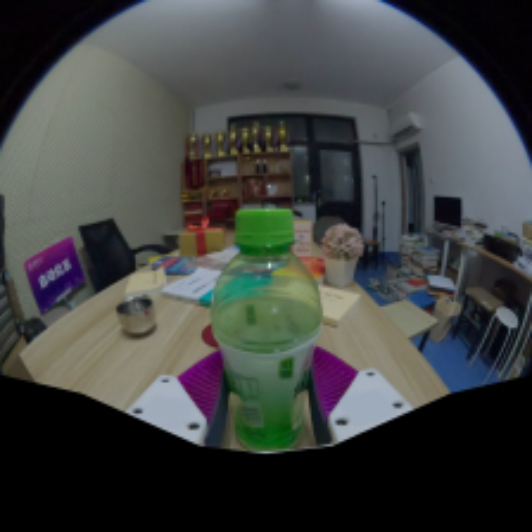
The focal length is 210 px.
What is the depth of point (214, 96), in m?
2.634
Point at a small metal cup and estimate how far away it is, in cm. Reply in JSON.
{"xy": [136, 314], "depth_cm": 30.8}
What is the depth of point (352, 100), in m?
2.681
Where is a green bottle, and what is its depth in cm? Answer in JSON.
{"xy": [267, 305], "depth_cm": 8.9}
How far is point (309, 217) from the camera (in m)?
3.313
